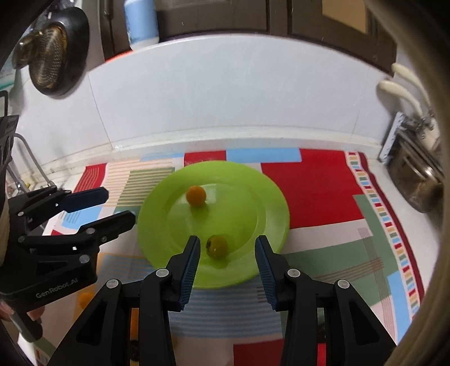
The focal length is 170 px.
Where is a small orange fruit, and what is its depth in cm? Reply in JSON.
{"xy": [196, 194], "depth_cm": 24.6}
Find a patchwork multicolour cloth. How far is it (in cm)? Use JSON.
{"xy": [346, 231], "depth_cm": 22.2}
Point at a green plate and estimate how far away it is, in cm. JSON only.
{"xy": [246, 206], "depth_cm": 25.8}
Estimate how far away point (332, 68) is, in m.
0.221
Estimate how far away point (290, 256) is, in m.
0.206
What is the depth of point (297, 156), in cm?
33.3
